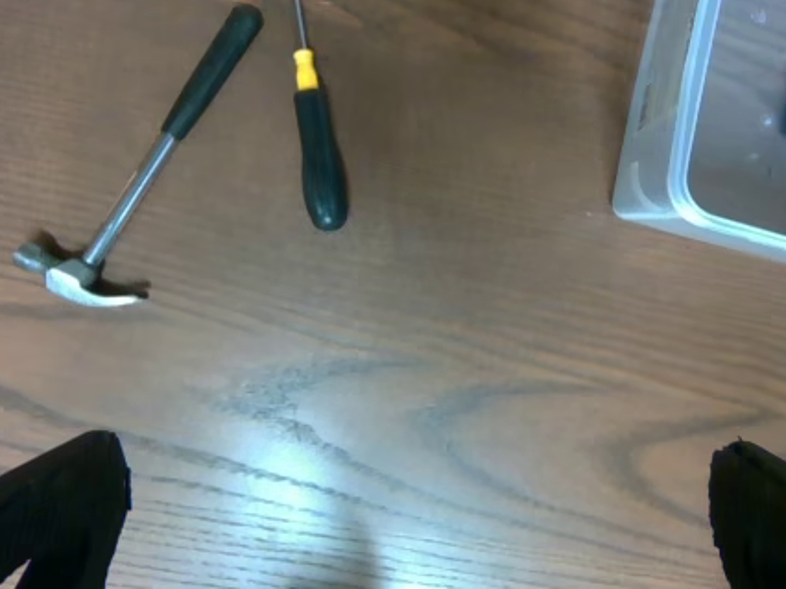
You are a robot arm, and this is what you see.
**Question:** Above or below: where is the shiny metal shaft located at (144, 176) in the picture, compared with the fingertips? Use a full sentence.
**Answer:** The shiny metal shaft located at (144, 176) appears above the fingertips in the picture.

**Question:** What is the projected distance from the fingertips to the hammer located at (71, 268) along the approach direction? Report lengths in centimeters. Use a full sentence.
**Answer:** The fingertips would draw even with the hammer located at (71, 268) after a forward move of 20.6 centimeters.

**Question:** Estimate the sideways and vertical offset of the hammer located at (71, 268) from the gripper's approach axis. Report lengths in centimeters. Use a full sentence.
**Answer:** In the gripper's frame, pointing the fingers straight at the hammer located at (71, 268) calls for a shift of 18.3 centimeters left and 7.0 centimeters down.

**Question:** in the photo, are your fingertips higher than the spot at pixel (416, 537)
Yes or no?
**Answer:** Yes.

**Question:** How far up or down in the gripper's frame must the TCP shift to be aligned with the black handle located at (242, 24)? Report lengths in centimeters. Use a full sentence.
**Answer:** The TCP, moving up or down in the gripper frame to center on the black handle located at (242, 24), needs to go 4.3 centimeters up.

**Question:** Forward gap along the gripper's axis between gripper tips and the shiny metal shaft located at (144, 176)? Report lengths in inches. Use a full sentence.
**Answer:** Counting only the direction the gripper points, the shiny metal shaft located at (144, 176) is ahead of the jaw tips by 9.5 inches.

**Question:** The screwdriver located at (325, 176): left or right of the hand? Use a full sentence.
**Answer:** In the photo, the screwdriver located at (325, 176) is found to the left of the gripper.

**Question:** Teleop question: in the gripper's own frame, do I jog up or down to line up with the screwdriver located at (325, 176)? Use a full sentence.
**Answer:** In the tool frame, the vertical direction toward the screwdriver located at (325, 176) is down.

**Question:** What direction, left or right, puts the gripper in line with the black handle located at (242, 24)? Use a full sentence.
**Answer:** To center on the black handle located at (242, 24), the arm must translate left.

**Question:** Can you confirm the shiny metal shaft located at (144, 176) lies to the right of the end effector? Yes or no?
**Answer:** No.

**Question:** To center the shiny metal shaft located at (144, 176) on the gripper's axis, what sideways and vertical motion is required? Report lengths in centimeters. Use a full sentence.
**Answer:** In the tool frame, pointing the fingers straight at the shiny metal shaft located at (144, 176) calls for a shift of 15.1 centimeters left and 3.1 centimeters down.

